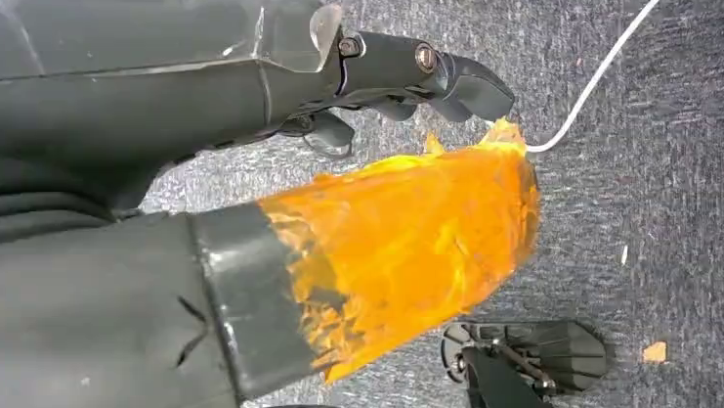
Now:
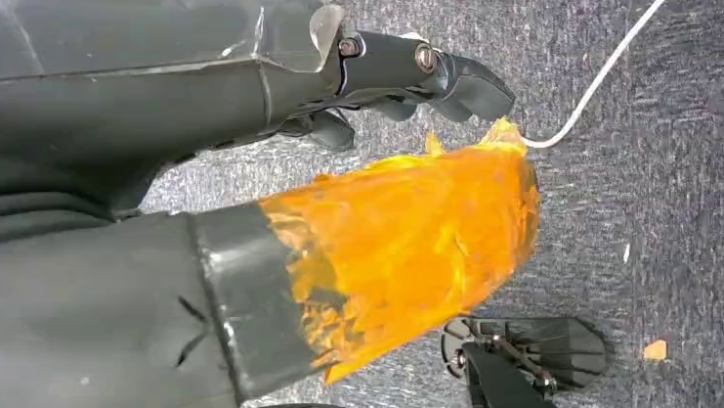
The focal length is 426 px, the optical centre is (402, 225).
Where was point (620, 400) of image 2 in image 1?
[621, 403]
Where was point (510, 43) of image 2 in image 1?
[505, 49]
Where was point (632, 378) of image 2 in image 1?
[633, 380]
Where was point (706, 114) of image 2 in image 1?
[700, 116]
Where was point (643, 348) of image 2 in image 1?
[643, 351]
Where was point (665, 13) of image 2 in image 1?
[657, 17]
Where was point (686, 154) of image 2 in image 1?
[681, 155]
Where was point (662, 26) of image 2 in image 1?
[654, 31]
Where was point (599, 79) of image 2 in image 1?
[593, 83]
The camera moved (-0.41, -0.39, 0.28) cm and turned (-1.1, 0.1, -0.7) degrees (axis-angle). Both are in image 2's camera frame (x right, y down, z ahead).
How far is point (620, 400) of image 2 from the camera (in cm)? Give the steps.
Same point in image 1: (621, 403)
Lens distortion: small
Corrected for the turn = (621, 403) rotated by (1.1, -0.1, 0.7) degrees = (616, 396)
Parallax in x = 616 - 620 = -4 px, too small to triangulate
Depth by eye ≈ 55.8 cm
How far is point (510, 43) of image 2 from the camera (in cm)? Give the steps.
Same point in image 1: (505, 49)
Lens distortion: small
Corrected for the turn = (505, 49) rotated by (1.1, -0.1, 0.7) degrees = (507, 41)
Parallax in x = 507 - 510 = -3 px, too small to triangulate
Depth by eye ≈ 64.0 cm
